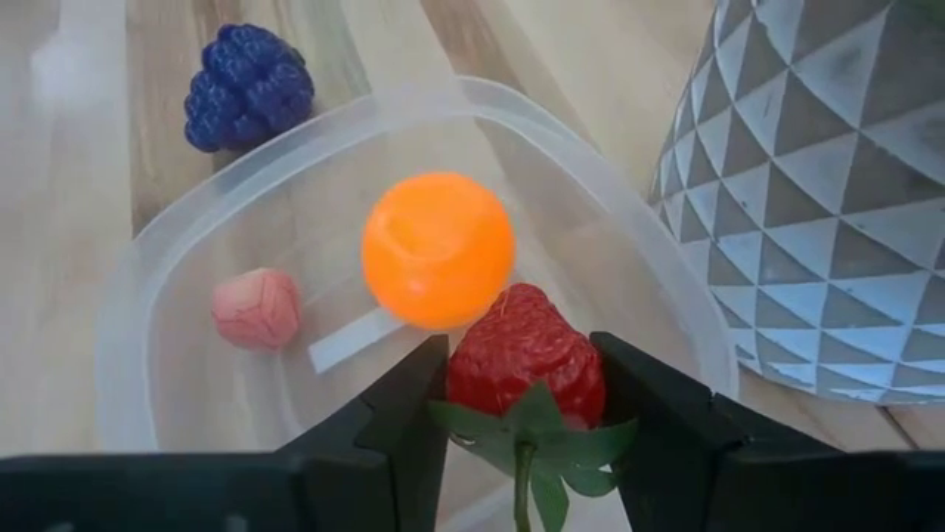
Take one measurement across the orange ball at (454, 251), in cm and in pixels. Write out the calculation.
Actual size ≈ 5.0 cm
Edges: (362, 251), (513, 251)
Size in pixels = 513 − 362 = 151 px
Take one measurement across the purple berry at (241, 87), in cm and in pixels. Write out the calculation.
Actual size ≈ 5.5 cm
Edges: (189, 90), (314, 84)
Size in pixels = √((314 − 189)² + (90 − 84)²) = 125 px
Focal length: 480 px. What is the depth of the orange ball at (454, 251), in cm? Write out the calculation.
Depth = focal length × actual size ÷ size in pixels = 480 × 5.0 ÷ 151 = 15.9 cm
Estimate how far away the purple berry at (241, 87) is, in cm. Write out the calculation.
Depth = focal length × actual size ÷ size in pixels = 480 × 5.5 ÷ 125 = 21.1 cm
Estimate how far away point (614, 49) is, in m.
0.246
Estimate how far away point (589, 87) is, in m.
0.237
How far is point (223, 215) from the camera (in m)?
0.227
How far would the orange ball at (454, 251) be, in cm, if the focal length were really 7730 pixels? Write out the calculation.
Depth = focal length × actual size ÷ size in pixels = 7730 × 5.0 ÷ 151 = 256.0 cm
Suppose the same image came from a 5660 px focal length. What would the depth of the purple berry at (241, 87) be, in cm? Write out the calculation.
Depth = focal length × actual size ÷ size in pixels = 5660 × 5.5 ÷ 125 = 249.0 cm
